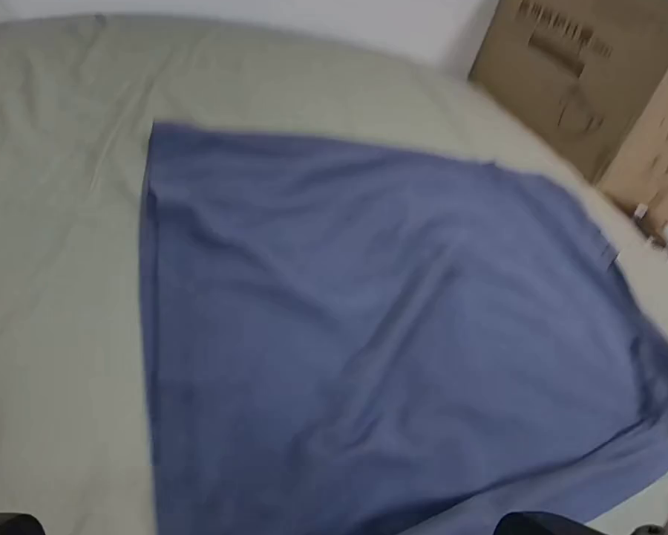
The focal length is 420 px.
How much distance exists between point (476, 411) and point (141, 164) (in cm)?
36.1

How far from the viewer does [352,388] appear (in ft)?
0.877

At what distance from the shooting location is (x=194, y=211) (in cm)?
33.8

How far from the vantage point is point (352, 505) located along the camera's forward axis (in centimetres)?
21.2

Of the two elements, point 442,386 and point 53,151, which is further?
point 53,151

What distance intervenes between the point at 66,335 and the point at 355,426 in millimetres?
190

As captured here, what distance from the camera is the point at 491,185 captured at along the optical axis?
1.937 ft

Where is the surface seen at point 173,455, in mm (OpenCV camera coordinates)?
(-84, 99, 196)

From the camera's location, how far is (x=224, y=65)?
63.9 cm

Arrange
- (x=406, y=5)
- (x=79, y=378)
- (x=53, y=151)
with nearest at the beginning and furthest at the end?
(x=79, y=378) < (x=53, y=151) < (x=406, y=5)

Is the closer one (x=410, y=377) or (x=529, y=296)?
(x=410, y=377)

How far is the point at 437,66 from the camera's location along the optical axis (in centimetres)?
120.9

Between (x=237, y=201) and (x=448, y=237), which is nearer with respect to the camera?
(x=237, y=201)

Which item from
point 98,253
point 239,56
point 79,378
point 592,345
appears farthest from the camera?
point 239,56

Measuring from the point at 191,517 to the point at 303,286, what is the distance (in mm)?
184

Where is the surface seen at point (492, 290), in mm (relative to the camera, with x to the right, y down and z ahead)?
(157, 20, 402)

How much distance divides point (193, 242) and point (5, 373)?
6.60 inches

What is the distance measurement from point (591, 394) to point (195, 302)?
0.367 meters

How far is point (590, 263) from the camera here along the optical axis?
1.741 ft

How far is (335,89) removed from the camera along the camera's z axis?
685 millimetres

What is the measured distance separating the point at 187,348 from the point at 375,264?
0.180m

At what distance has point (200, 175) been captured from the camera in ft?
1.238

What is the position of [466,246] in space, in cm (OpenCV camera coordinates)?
(14.1, -2.4, 43.9)
